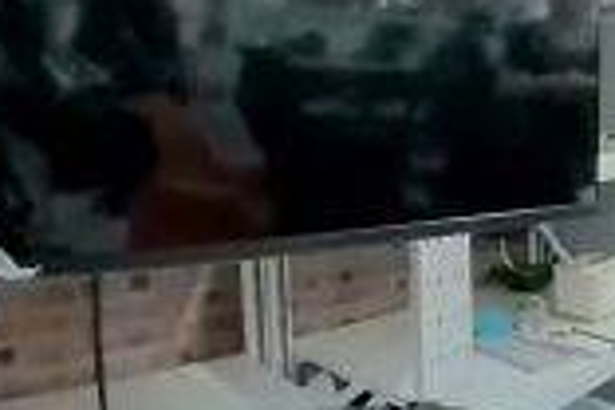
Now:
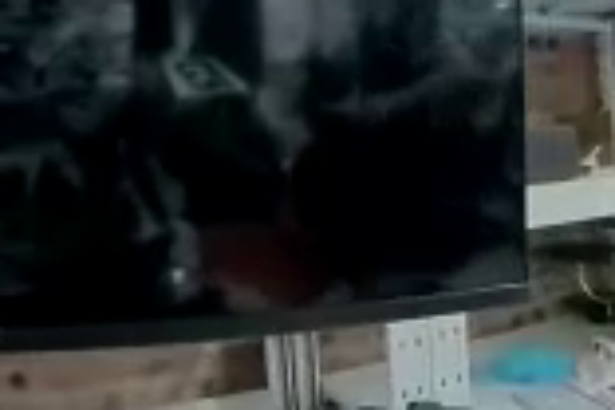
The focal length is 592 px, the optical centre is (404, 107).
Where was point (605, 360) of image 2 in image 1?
[541, 315]
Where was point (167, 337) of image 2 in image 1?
[412, 233]
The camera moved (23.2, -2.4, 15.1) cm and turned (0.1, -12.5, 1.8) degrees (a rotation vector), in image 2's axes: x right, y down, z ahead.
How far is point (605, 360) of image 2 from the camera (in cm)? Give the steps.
Match in image 1: (541, 315)
Lens distortion: too large to triangulate
Estimated depth ~ 113.2 cm
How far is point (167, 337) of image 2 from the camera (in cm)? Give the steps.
Match in image 1: (412, 233)
Lens distortion: too large to triangulate
Estimated depth ~ 28.9 cm
